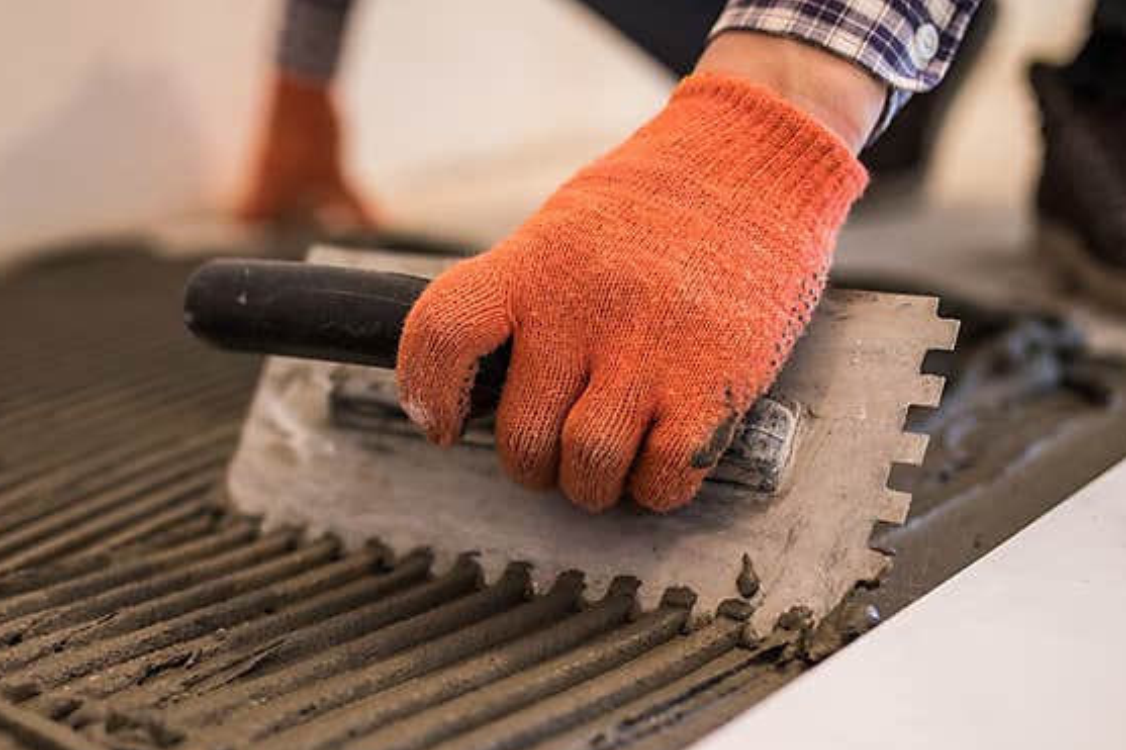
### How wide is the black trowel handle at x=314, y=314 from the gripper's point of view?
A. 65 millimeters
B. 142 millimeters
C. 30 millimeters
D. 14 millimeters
C. 30 millimeters

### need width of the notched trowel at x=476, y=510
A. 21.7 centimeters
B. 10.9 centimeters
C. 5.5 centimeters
B. 10.9 centimeters

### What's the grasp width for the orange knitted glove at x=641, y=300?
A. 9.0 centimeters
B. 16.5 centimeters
A. 9.0 centimeters

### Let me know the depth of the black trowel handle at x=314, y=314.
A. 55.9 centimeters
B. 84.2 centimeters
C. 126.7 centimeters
A. 55.9 centimeters

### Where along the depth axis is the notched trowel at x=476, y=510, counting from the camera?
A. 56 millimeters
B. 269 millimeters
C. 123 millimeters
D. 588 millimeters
D. 588 millimeters

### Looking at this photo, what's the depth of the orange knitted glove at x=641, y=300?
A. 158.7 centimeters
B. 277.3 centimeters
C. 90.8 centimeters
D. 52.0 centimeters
D. 52.0 centimeters

